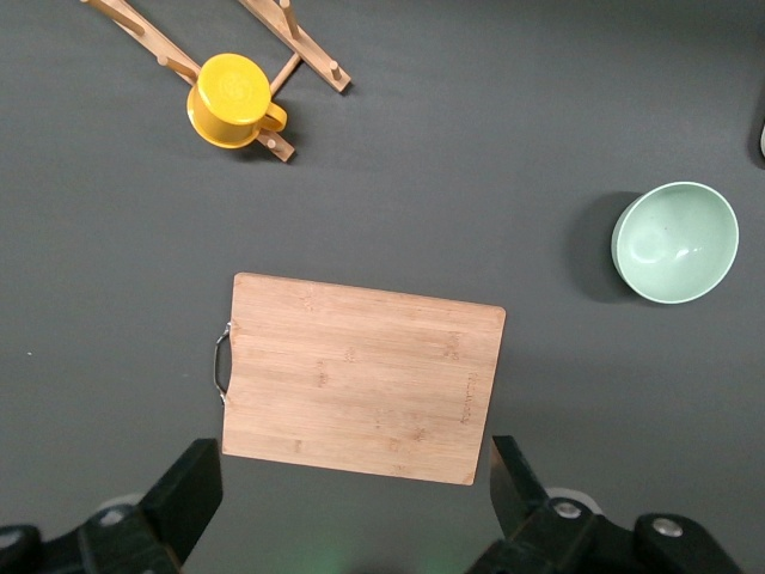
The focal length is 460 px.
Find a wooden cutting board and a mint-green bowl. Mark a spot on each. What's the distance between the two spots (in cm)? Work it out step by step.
Wooden cutting board: pixel (356, 379), depth ≈ 57.5 cm
Mint-green bowl: pixel (675, 236), depth ≈ 54.4 cm
Difference in the image plane ≈ 41.8 cm
Depth difference = 57.5 - 54.4 = 3.1 cm
Total distance = √(difference in the image plane² + depth difference²) = √(41.8² + 3.1²) = 41.9 cm
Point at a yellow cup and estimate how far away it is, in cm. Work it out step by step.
Pixel: (230, 107)
Opposite edges: (208, 61), (251, 142)
Size in pixels = √((251 - 208)² + (142 - 61)²) = 92 px
Physical size ≈ 9.1 cm
Distance from the camera = focal length · physical size / size in pixels = 460 · 9.1 / 92 = 45.5 cm
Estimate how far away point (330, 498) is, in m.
0.61
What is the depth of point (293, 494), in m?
0.61
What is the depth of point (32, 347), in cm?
57.9
